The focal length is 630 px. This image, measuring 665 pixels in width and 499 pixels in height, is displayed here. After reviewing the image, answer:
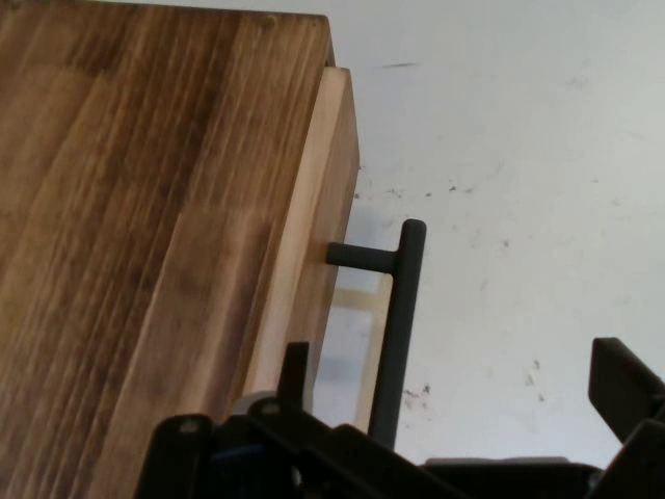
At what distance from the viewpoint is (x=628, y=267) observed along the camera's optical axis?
414mm

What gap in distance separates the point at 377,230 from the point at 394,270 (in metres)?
0.10

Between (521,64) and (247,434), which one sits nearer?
(247,434)

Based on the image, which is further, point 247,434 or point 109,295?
point 109,295

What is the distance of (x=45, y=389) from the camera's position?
0.916 ft

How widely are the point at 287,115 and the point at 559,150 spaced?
0.744ft

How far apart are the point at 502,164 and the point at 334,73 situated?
0.17 meters

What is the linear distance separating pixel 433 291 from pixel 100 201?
0.22 metres

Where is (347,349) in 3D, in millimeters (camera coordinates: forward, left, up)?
(413, -9, -67)

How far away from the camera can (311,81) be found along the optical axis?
1.122ft

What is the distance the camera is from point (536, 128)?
0.47 metres

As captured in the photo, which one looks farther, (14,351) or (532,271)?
(532,271)

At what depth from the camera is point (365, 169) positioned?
0.47m

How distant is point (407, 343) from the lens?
337 millimetres

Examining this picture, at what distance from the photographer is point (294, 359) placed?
0.16 m

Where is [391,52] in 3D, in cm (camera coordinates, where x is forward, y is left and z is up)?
(51.7, -4.7, 16.1)

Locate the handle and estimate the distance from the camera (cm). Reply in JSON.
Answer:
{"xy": [401, 322], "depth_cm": 33.8}

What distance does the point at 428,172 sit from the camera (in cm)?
46.4
